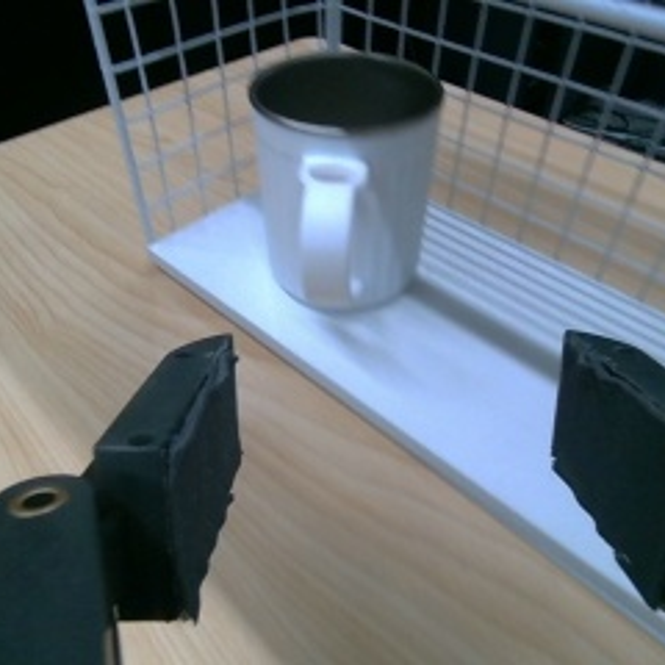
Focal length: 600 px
The span of the white mug from edge to edge is 0.08 meters.
The white mug lies at roughly 0.29 meters from the camera.
